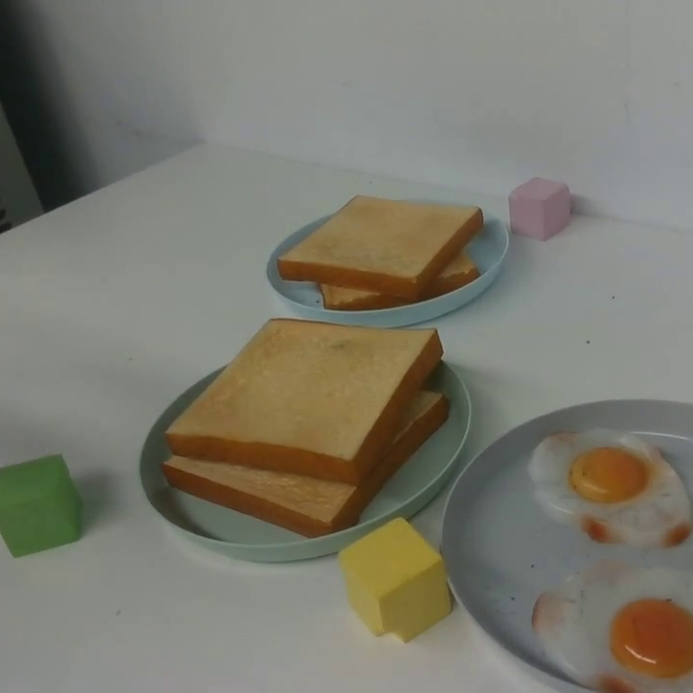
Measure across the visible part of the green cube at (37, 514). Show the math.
Real size ≈ 4.8 cm
Edge pixels: (24, 462), (46, 550)
Size in the image = √((46 - 24)² + (550 - 462)²) = 91 px
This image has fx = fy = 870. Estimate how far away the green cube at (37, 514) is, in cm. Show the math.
Distance = focal length · real size / size in the image = 870 · 4.8 / 91 = 45.9 cm
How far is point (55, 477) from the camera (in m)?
0.459
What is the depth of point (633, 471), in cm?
43.8
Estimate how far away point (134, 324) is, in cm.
66.0
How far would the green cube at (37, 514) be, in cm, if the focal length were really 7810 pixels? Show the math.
Distance = focal length · real size / size in the image = 7810 · 4.8 / 91 = 412.0 cm
